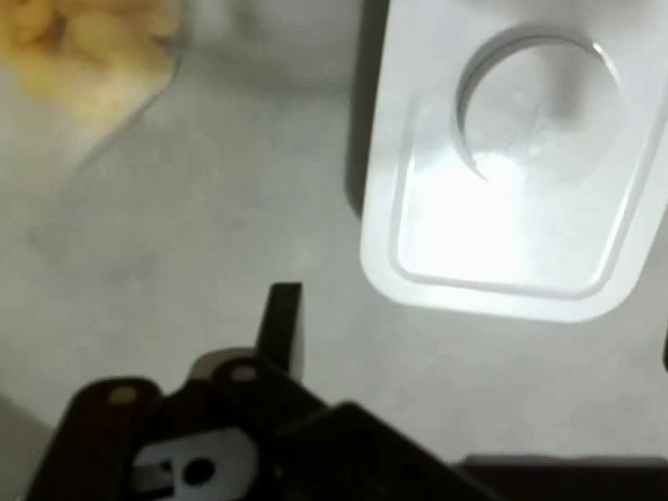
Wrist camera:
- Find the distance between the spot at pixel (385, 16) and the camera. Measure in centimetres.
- Roughly 24.4 cm
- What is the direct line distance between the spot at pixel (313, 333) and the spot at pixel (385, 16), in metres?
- Roughly 0.147 m
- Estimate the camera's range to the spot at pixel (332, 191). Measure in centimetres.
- Roughly 28.0 cm
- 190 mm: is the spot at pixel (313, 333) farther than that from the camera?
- Yes
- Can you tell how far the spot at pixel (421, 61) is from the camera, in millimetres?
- Roughly 249 mm
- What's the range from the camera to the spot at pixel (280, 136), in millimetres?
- Roughly 270 mm
